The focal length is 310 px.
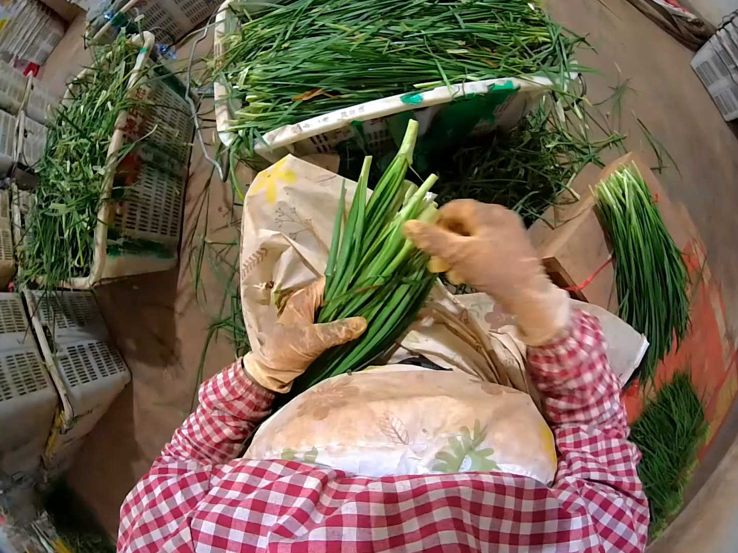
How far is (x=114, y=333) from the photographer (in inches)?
32.82

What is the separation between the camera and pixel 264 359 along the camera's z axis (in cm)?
29.3

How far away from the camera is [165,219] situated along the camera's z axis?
0.734 m

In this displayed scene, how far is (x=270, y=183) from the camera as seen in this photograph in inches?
14.13

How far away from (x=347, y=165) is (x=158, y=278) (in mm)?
689

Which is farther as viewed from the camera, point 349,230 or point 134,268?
point 134,268

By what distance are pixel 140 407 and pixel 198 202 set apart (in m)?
0.810

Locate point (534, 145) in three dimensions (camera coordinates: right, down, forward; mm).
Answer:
(450, -358, 708)

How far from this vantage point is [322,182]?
0.393 metres

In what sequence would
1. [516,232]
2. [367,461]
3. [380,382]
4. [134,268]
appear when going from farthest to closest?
1. [134,268]
2. [380,382]
3. [516,232]
4. [367,461]

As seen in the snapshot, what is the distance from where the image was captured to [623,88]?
71.2cm

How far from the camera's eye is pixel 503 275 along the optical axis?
218 millimetres

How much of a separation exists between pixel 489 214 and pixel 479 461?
0.187 metres

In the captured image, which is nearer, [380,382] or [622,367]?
[380,382]

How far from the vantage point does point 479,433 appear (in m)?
0.191

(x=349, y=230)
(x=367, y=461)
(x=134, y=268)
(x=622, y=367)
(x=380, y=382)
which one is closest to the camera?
(x=367, y=461)

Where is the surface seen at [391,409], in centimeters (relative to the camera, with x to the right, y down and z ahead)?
(1.6, 9.7, 21.2)

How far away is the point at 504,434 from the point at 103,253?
2.436ft

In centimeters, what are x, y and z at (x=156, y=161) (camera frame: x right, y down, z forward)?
(-57.6, -30.3, 65.0)

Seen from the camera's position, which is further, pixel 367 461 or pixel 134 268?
pixel 134 268

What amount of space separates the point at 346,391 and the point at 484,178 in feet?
2.021

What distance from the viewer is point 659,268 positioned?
404mm

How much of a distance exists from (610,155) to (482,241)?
90.4 centimetres
